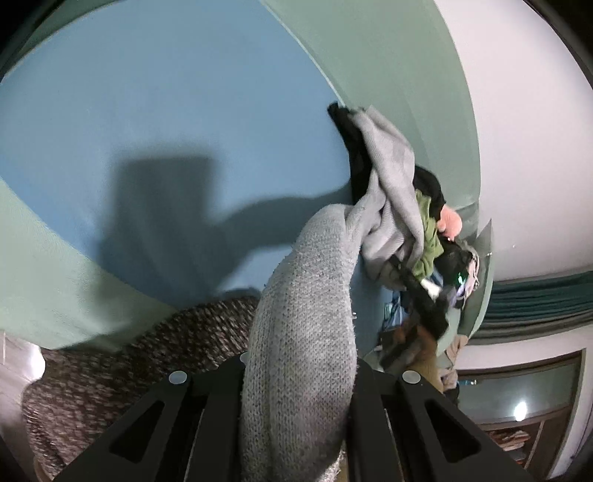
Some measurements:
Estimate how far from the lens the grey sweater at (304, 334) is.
About 7.2 centimeters
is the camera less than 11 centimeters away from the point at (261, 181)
No
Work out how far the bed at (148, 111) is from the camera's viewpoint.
About 13.6 centimeters
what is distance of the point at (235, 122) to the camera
About 21.3 centimeters
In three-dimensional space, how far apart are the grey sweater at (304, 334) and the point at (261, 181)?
About 20.0 centimeters
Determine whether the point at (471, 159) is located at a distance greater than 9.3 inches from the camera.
Yes
